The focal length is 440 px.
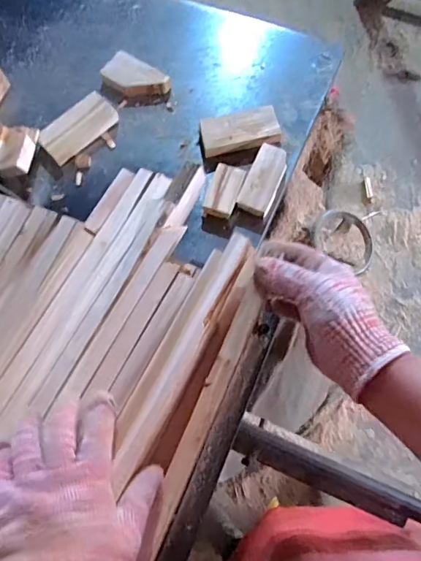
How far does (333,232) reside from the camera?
0.653 meters

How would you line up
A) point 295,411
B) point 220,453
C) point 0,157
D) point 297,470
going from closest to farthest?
point 220,453 → point 297,470 → point 0,157 → point 295,411

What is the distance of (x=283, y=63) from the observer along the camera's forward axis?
25.84 inches

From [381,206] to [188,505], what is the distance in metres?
1.340

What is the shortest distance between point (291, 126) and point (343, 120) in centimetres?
14.7

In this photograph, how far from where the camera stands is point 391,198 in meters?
1.546

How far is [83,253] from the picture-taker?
17.44 inches

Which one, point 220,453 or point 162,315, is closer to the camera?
point 162,315

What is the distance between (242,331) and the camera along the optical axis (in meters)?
0.404

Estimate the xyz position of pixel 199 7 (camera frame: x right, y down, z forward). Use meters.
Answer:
(-0.017, -0.441, 0.713)

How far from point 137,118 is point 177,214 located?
0.790 ft

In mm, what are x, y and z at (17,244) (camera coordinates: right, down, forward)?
(-221, -41, 505)

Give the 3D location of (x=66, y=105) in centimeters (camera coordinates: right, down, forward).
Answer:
(-20.8, -25.3, 63.9)

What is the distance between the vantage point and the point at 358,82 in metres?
1.726

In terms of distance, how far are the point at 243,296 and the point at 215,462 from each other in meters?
0.189

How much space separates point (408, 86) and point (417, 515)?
1.700m

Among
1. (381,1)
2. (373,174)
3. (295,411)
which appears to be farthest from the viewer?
(381,1)

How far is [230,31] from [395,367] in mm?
581

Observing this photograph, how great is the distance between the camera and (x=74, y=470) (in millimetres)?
334

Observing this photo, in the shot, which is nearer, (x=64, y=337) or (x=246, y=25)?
(x=64, y=337)

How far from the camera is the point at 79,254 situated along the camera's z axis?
0.443m

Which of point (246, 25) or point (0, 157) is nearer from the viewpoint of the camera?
point (0, 157)

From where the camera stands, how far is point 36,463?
0.346 m
